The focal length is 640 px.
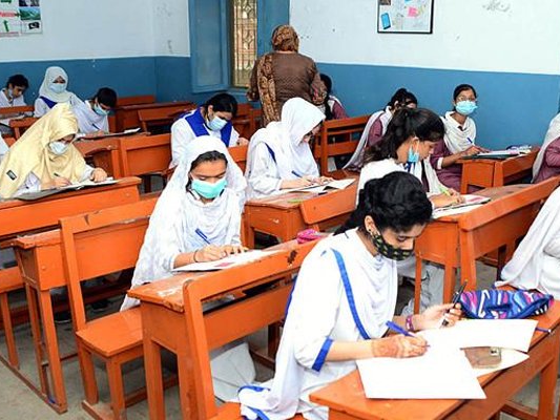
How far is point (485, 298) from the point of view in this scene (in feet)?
6.65

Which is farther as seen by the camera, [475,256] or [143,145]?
[143,145]

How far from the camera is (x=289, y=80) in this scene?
5414 mm

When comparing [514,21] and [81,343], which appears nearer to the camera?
[81,343]

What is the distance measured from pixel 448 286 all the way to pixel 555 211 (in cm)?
58

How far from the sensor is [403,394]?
5.06ft

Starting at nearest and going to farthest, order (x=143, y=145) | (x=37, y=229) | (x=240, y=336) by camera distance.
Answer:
(x=240, y=336) → (x=37, y=229) → (x=143, y=145)

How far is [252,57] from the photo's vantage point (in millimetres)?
8141

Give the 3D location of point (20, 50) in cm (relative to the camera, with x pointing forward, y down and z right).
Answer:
(790, -193, -314)

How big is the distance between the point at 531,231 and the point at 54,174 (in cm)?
283

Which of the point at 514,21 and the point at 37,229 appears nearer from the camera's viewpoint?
the point at 37,229

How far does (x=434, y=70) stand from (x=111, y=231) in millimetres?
3888

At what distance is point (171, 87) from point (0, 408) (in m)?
6.53

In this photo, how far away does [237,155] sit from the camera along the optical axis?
14.5 ft

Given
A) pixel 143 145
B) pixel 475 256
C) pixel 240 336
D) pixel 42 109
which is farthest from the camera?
pixel 42 109

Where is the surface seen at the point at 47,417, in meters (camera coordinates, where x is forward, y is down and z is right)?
(2.88, 0.92, -1.02)

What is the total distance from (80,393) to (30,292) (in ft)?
1.76

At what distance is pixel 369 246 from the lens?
6.20 ft

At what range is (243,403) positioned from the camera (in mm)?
1966

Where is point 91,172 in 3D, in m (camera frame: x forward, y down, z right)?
(4.21, -0.24, -1.22)

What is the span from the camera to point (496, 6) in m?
5.31

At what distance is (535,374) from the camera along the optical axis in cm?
203

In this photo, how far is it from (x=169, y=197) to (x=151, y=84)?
668cm
